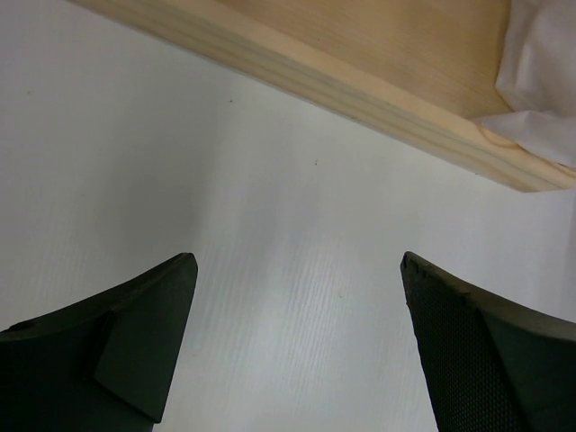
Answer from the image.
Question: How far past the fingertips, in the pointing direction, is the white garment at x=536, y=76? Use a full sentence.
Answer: Along where the gripper points, the separation between its tips and the white garment is 23.2 centimeters.

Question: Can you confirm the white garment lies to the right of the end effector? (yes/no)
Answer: yes

